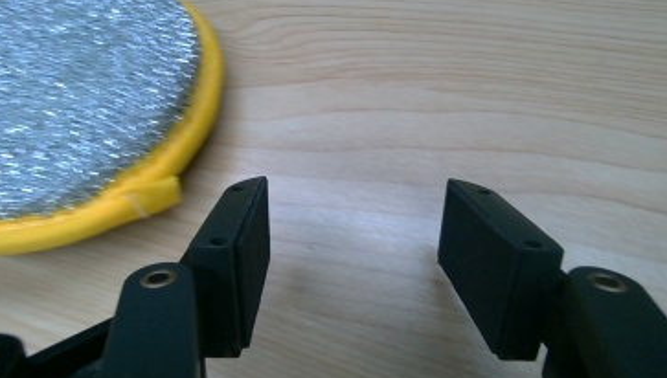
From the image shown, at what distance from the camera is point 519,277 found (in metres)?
0.071

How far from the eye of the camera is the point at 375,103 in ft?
0.480

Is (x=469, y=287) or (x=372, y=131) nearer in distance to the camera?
(x=469, y=287)

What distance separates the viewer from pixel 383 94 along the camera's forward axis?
14.8 centimetres

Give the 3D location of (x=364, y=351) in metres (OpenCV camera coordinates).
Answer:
(0.008, 0.044, 0.108)

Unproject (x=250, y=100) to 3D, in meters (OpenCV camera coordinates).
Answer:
(-0.031, -0.034, 0.151)

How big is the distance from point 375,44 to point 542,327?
122 millimetres

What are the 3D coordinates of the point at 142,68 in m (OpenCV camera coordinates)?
(-0.060, -0.038, 0.125)

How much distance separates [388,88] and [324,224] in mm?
58

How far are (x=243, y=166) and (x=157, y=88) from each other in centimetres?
3.6

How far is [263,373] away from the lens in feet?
0.352

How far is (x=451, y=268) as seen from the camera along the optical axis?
0.111 meters

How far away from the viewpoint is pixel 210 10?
6.98 inches

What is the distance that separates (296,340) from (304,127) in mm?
72

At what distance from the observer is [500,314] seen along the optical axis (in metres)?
0.075

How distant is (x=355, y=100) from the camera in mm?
148

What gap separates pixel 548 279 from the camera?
7.1cm

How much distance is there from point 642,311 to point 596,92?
0.351 feet

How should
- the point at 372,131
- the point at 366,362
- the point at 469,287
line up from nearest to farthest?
1. the point at 469,287
2. the point at 366,362
3. the point at 372,131

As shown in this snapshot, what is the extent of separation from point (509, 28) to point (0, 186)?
18.0 centimetres

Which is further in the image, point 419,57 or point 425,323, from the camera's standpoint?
point 419,57

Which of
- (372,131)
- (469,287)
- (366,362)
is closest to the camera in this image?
(469,287)

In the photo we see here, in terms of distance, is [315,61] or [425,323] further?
[315,61]
